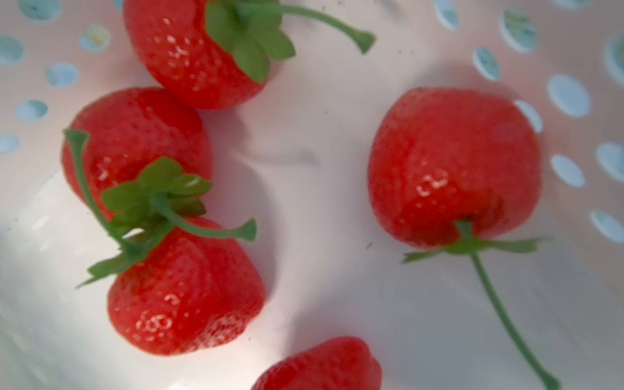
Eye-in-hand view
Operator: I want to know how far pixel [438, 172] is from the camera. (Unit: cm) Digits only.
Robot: 7.6
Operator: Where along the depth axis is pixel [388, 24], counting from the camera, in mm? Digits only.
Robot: 106
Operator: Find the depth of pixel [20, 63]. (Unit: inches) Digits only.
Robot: 3.7
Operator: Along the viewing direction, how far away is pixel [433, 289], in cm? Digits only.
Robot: 10.7
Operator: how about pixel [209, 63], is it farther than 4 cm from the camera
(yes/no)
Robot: yes
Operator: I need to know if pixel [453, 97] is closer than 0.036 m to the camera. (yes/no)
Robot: no
